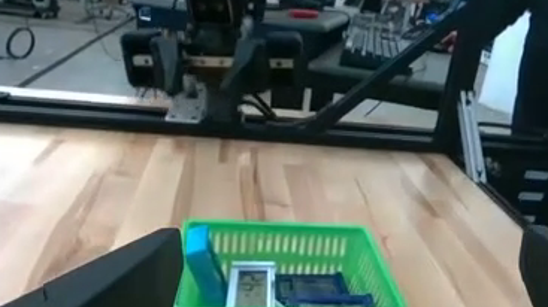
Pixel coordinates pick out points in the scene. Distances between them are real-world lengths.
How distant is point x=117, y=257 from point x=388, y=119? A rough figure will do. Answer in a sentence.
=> distance from point x=388, y=119 to point x=117, y=257 is roughly 81cm
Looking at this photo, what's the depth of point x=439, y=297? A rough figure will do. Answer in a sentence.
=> The distance between the lens and point x=439, y=297 is 42cm.
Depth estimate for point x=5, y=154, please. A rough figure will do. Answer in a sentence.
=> The camera sees point x=5, y=154 at a depth of 60cm.
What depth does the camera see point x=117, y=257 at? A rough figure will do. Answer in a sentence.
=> Along the camera's viewing axis, point x=117, y=257 is 9cm out.
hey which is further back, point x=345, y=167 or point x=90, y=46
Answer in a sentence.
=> Given point x=345, y=167 and point x=90, y=46, the farther one from the lens is point x=90, y=46.
